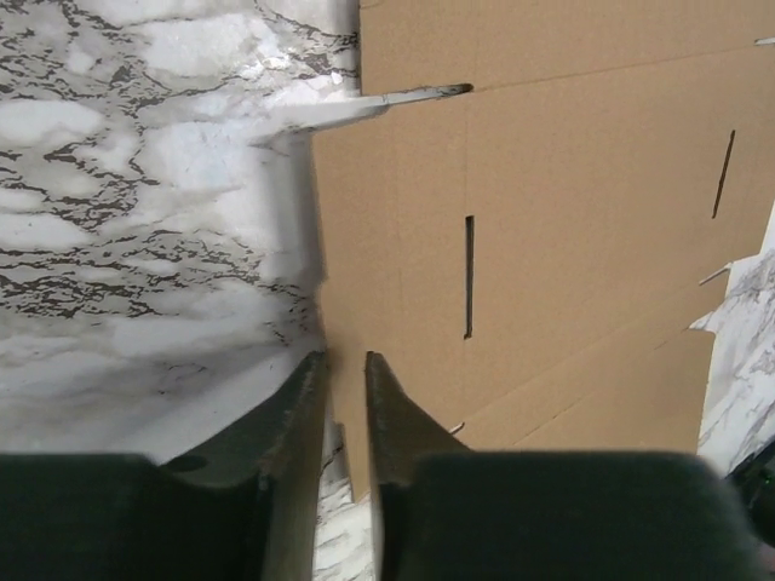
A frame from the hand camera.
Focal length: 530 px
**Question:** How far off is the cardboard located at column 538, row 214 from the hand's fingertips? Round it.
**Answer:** 4 in.

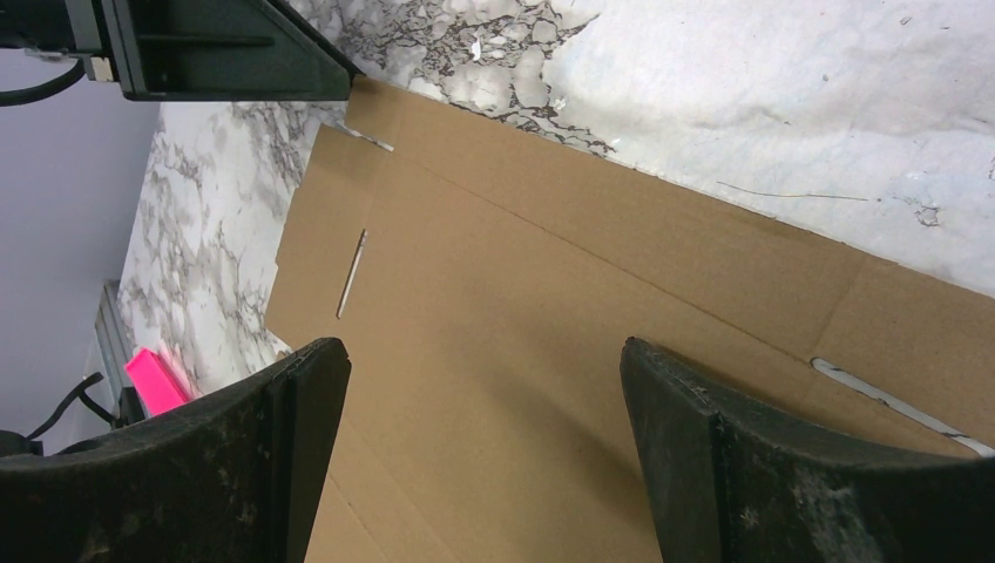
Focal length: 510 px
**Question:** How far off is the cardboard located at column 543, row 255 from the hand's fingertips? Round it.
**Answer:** 2 in.

